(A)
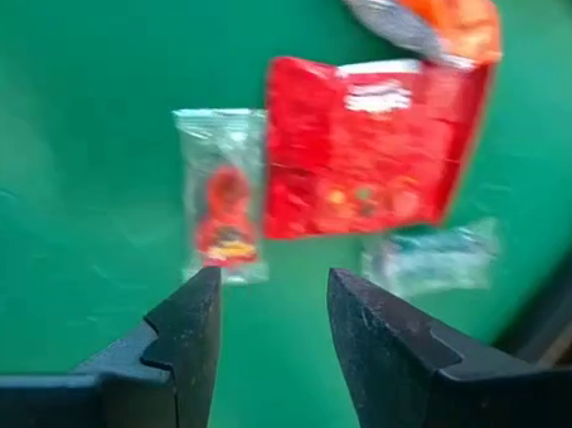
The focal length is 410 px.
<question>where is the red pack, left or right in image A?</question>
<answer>right</answer>
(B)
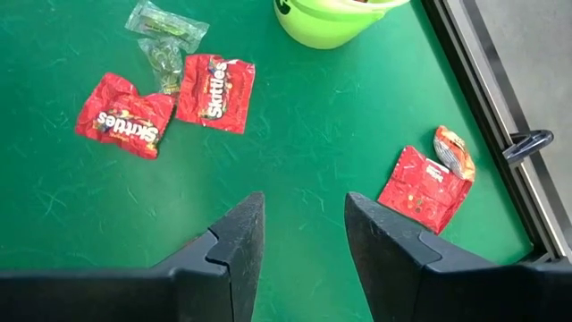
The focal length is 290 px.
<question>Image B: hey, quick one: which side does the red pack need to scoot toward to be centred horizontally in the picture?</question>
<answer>right</answer>
